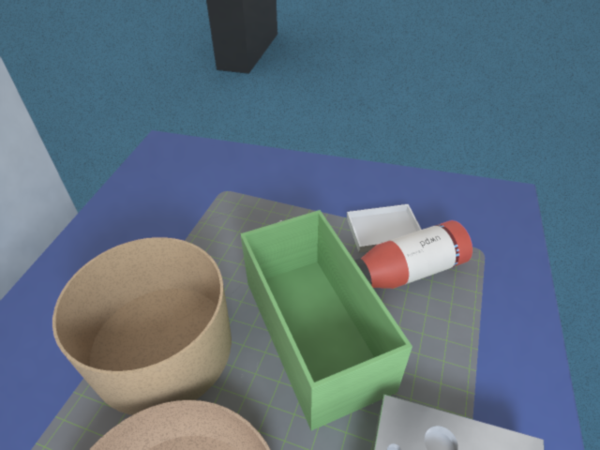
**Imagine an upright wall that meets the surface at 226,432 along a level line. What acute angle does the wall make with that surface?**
27°

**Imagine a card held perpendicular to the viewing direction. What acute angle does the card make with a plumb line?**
45°

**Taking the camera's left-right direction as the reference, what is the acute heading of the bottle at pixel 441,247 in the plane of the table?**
22°

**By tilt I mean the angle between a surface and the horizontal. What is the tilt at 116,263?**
89°

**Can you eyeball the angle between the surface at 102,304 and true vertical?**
2°

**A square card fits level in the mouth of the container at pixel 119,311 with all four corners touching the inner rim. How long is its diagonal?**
12 cm

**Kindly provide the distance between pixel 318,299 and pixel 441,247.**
12 cm

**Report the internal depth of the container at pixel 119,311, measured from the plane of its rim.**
7 cm

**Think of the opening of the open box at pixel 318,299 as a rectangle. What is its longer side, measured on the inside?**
14 cm

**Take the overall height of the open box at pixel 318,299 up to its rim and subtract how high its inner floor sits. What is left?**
7 cm

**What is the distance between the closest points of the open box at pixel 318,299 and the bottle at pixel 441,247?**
1 cm

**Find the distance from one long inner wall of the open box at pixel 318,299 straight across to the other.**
7 cm

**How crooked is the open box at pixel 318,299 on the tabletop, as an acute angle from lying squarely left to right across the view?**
67°

